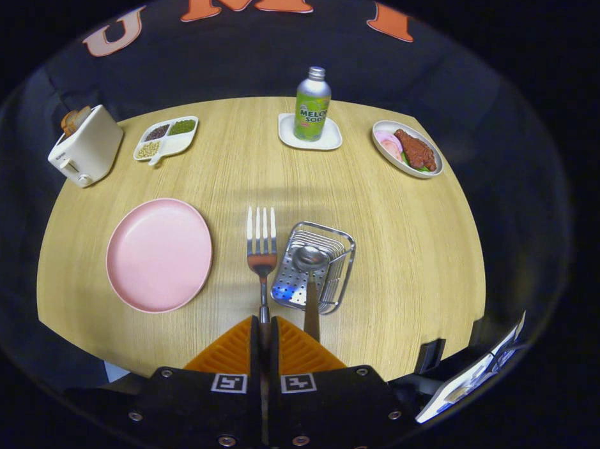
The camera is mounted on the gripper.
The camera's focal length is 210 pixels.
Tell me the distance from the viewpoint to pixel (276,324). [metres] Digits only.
0.122
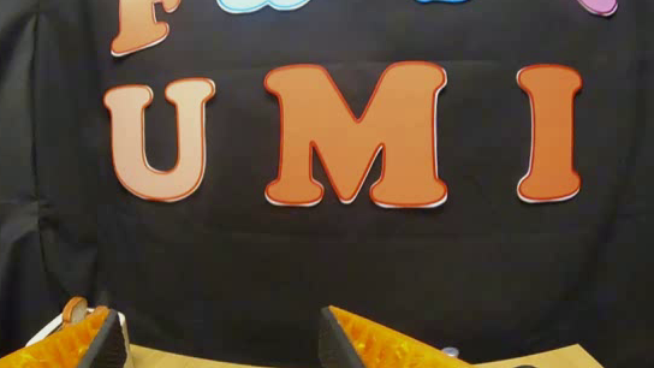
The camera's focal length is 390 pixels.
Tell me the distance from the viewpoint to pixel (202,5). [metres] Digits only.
0.768
